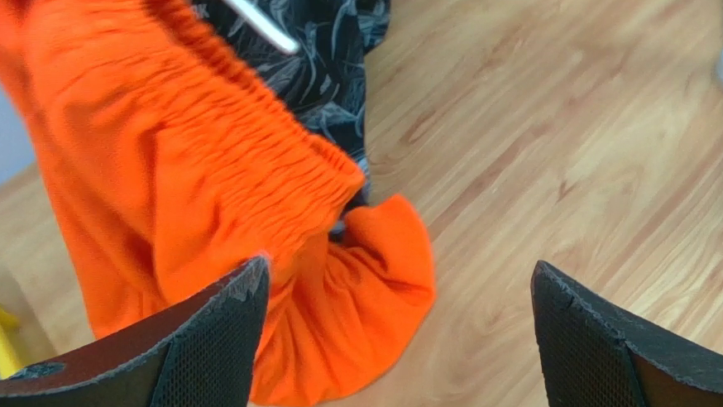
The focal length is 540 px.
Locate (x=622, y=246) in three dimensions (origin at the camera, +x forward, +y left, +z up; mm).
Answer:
(421, -212, -35)

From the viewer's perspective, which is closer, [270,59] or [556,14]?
[270,59]

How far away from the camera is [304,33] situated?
44.3cm

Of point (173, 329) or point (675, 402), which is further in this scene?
point (173, 329)

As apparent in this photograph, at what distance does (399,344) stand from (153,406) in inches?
13.08

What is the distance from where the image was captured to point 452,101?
560 millimetres

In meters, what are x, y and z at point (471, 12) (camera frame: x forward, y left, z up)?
(0.638, -0.132, 0.229)

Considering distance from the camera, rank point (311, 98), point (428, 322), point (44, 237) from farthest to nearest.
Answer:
point (44, 237)
point (311, 98)
point (428, 322)

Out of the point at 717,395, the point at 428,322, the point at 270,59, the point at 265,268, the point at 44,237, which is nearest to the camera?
the point at 717,395

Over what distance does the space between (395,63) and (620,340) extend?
1.828ft

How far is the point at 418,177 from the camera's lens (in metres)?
0.511

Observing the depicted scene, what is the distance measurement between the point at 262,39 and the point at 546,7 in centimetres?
38.6

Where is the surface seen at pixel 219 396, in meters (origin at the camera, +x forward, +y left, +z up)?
(0.112, 0.029, -0.040)

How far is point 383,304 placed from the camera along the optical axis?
401mm

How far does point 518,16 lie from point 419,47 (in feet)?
0.398

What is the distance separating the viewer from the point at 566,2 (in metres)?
0.609

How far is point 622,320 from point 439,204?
38.9 cm

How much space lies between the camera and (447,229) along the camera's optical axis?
0.470 metres

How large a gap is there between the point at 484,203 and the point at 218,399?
1.292 feet

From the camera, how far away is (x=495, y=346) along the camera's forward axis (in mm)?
400

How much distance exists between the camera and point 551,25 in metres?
0.592

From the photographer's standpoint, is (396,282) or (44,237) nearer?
(396,282)

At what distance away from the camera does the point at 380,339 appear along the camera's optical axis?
1.303 ft
